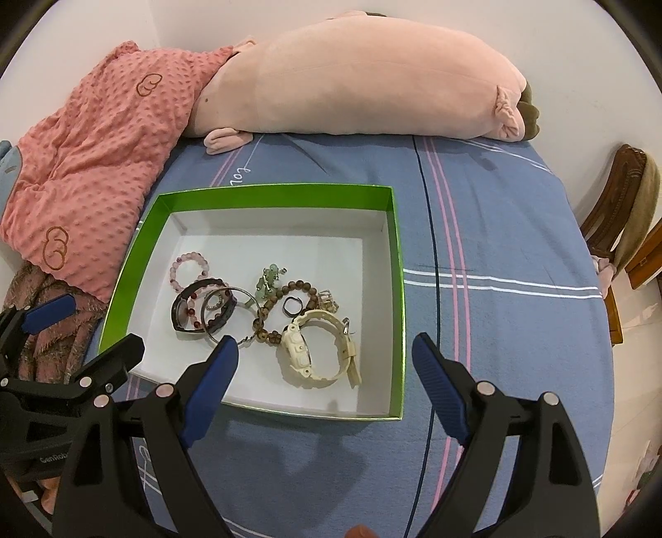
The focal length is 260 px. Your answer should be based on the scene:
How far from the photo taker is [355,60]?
288 millimetres

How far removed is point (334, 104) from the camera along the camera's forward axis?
332mm

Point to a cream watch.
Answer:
(318, 352)

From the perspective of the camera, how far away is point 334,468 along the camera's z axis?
18.0 centimetres

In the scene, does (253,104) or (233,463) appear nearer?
(233,463)

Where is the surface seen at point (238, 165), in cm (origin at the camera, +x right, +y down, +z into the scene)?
(-14.6, -17.4, 38.2)

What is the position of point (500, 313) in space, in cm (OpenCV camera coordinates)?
(19.8, 4.9, 24.0)

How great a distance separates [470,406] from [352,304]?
0.628 ft

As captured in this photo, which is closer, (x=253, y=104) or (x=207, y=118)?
(x=253, y=104)

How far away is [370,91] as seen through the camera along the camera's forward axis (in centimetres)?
30.8

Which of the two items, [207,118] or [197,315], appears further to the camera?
[207,118]

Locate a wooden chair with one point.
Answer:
(621,206)

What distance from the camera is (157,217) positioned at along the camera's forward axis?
26.0cm

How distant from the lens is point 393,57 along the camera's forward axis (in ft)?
0.904

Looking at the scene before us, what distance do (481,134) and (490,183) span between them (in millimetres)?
109

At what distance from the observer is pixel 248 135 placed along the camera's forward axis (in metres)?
0.411

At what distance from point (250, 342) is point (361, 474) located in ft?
0.558

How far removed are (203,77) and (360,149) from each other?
34.2cm

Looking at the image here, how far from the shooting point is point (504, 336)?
0.227 meters
